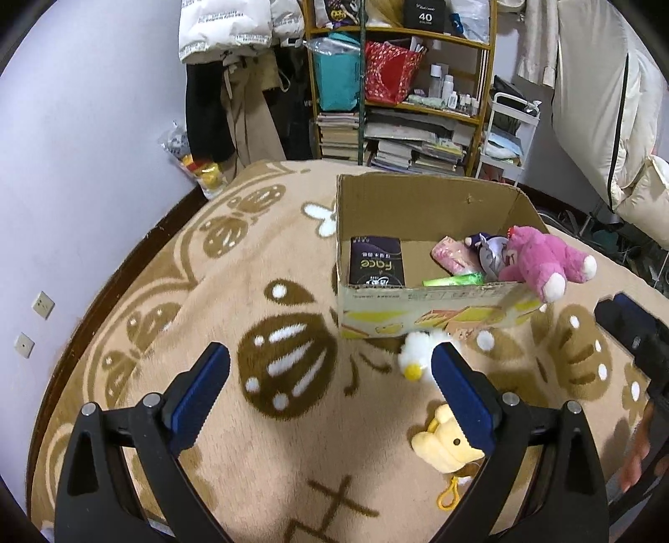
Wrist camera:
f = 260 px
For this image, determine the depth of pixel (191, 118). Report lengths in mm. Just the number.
769
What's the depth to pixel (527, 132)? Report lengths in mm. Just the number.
819
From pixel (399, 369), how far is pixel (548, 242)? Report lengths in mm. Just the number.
192
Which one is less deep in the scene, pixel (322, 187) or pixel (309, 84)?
pixel (322, 187)
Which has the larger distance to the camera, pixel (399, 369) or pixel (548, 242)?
pixel (399, 369)
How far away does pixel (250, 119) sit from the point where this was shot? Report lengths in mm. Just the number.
898
